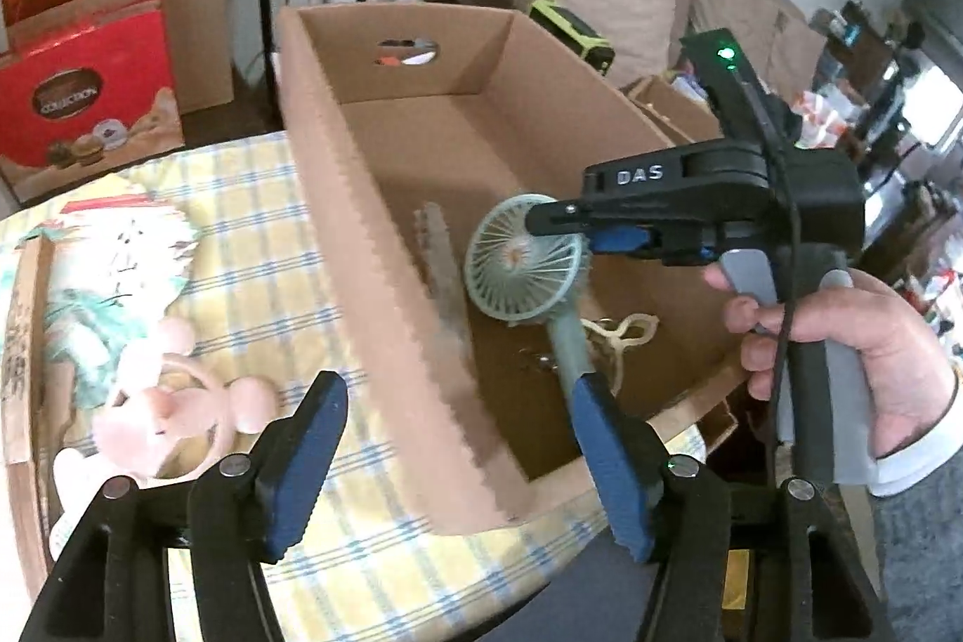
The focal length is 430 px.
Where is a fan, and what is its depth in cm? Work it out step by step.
Location: (522, 277)
Edges: (512, 324), (589, 254)
Size in pixels = sqrt((589 - 512)^2 + (324 - 254)^2) = 104 px
Physical size: about 6.2 cm
Depth = focal length * physical size / size in pixels = 430 * 6.2 / 104 = 25.6 cm
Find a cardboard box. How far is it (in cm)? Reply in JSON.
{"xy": [506, 115], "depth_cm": 44.5}
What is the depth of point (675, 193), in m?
0.160
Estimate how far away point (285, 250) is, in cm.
28.9
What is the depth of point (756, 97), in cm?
14.6
